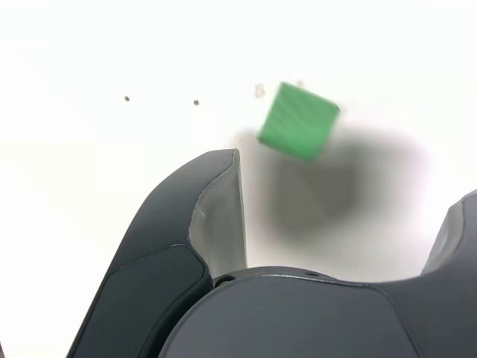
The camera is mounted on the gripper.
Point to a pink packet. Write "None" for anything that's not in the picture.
None

